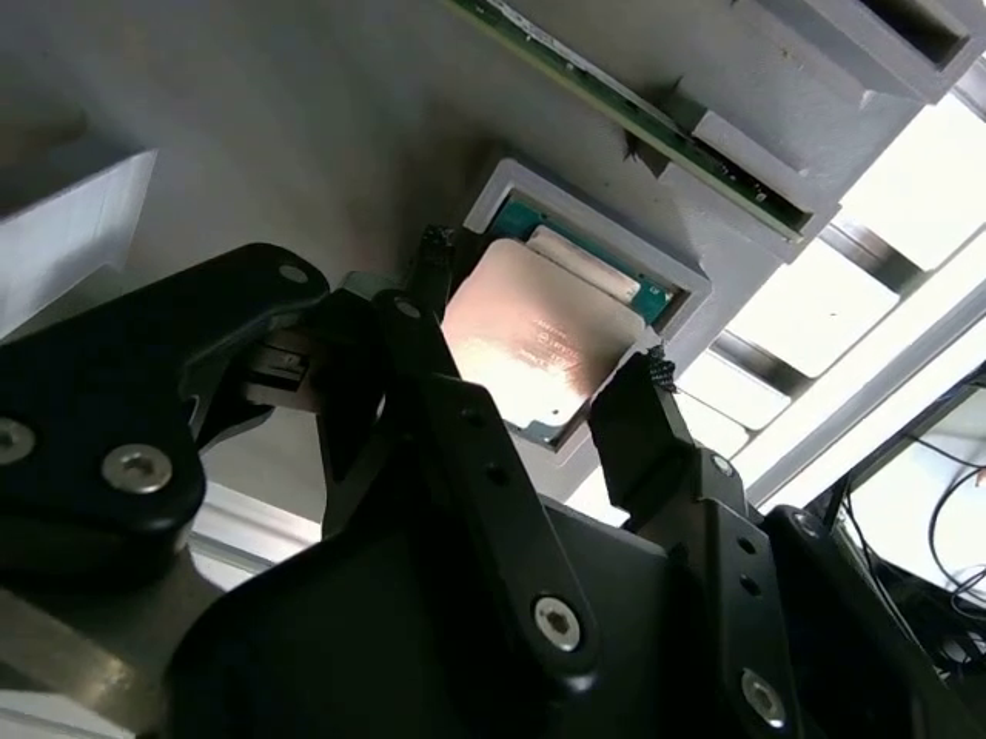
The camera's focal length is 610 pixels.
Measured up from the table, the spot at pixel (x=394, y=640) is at 103 millimetres.
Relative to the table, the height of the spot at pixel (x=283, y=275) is 47 millimetres.
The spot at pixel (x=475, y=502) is 86 millimetres above the table.
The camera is 140 millimetres above the table.
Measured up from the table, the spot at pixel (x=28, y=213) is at 38 millimetres.
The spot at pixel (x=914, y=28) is 18 millimetres above the table.
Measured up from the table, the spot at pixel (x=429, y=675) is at 106 millimetres.
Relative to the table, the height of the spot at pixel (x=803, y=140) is 0 millimetres.
